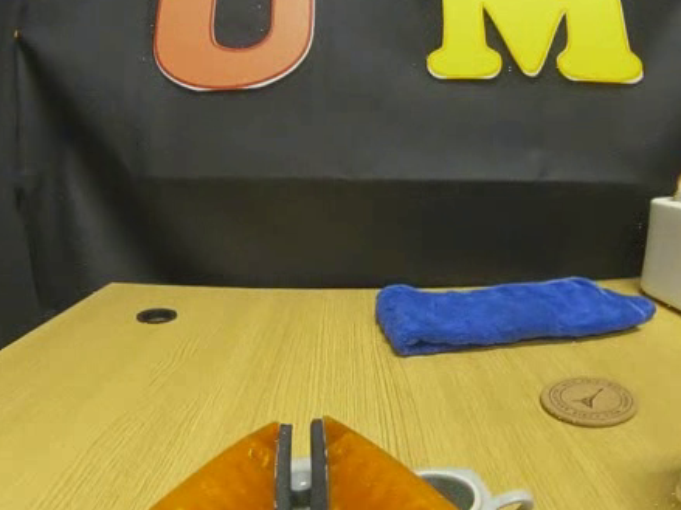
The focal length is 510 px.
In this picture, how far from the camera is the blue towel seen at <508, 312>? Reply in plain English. It's roughly 55.7 cm from the lens.
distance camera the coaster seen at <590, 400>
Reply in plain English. The camera is 37.5 cm from the coaster seen at <590, 400>.
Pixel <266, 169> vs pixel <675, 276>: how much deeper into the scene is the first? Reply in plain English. My estimate is 15.9 cm.
